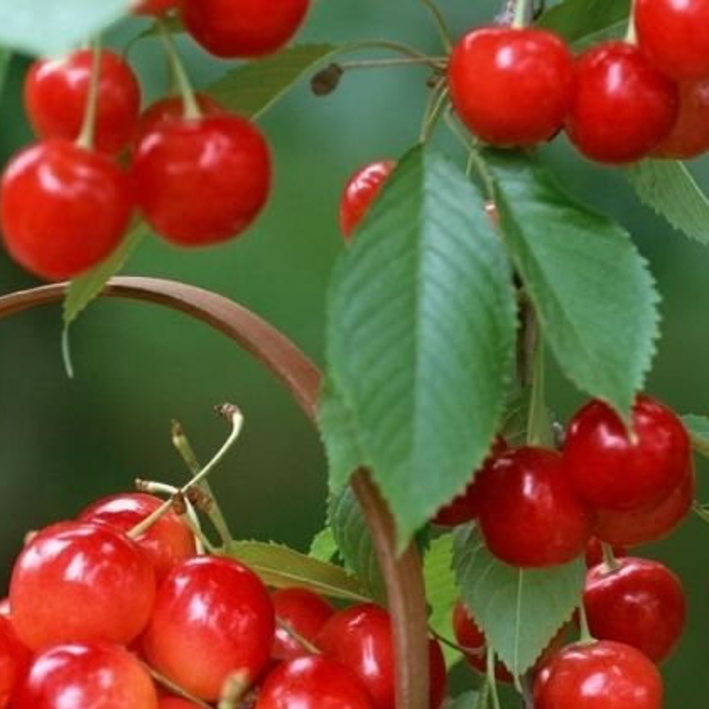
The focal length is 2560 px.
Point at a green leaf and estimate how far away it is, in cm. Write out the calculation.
Position in the image: (419, 340)
Endpoints: (402, 546), (429, 147)
Apparent size = sqrt((429 - 402)^2 + (546 - 147)^2) = 400 px
Real size ≈ 5.8 cm
Depth = focal length * real size / apparent size = 2560 * 5.8 / 400 = 37.1 cm
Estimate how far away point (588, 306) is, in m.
0.38
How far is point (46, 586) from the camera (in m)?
0.42
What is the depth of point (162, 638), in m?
0.42
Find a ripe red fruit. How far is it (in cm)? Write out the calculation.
Position in the image: (80, 586)
Endpoints: (9, 595), (152, 578)
Apparent size = sqrt((152 - 9)^2 + (595 - 578)^2) = 144 px
Real size ≈ 2.4 cm
Depth = focal length * real size / apparent size = 2560 * 2.4 / 144 = 42.7 cm
